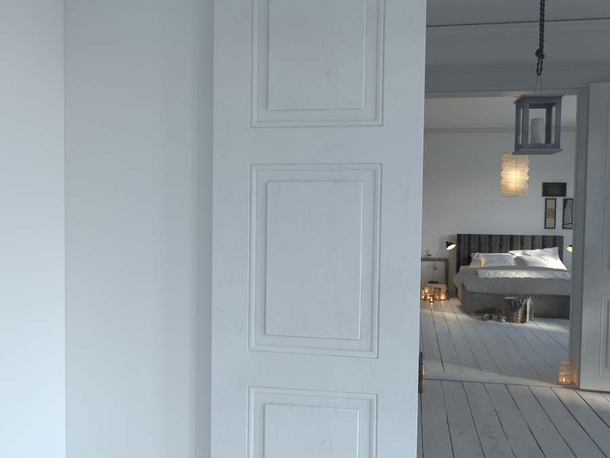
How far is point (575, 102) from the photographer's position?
306 inches

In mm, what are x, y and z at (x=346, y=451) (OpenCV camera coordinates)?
(131, 704, 1890)

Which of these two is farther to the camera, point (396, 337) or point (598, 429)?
point (598, 429)

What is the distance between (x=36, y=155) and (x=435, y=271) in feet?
29.5

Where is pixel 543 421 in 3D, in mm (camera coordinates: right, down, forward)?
(1554, 1258, 3918)

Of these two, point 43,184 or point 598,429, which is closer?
point 43,184

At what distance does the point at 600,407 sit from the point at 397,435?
304 cm

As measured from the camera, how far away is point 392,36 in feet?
6.04

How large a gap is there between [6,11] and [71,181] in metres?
0.58

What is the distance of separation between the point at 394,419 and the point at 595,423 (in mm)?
2691

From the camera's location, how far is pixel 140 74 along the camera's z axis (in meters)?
2.06

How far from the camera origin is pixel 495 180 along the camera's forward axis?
10142 millimetres

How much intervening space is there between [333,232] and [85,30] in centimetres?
112

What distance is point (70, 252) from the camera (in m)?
2.12

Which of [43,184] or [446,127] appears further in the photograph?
[446,127]

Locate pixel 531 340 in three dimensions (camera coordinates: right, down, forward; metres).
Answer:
(2.46, 1.21, 6.53)

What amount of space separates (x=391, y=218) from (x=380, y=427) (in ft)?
2.13

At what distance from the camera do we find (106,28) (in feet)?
6.83

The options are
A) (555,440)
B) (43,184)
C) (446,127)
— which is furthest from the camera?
(446,127)

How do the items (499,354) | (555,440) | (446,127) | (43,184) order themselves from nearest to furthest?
(43,184), (555,440), (499,354), (446,127)

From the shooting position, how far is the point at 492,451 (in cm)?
339

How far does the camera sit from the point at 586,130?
4656 mm

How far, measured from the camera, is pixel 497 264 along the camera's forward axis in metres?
9.31
